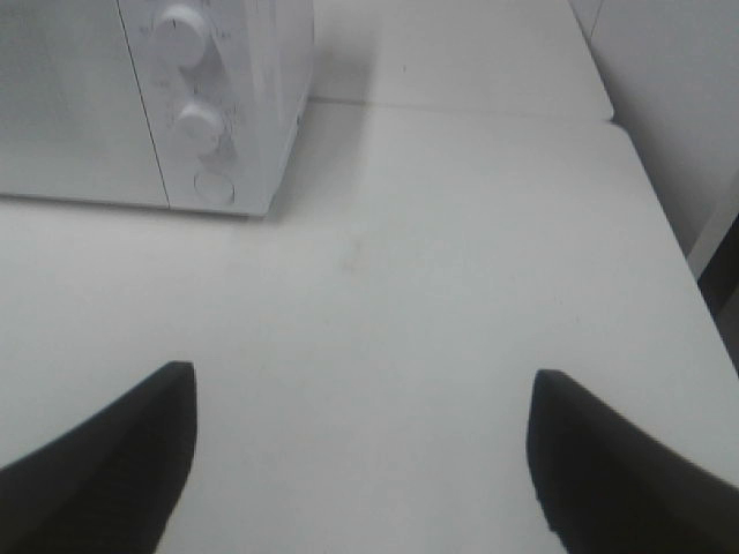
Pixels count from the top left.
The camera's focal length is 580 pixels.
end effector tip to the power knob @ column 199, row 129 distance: 39.3 cm.
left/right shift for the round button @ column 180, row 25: Left 12.6 cm.
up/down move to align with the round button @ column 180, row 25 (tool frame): Up 7.7 cm.
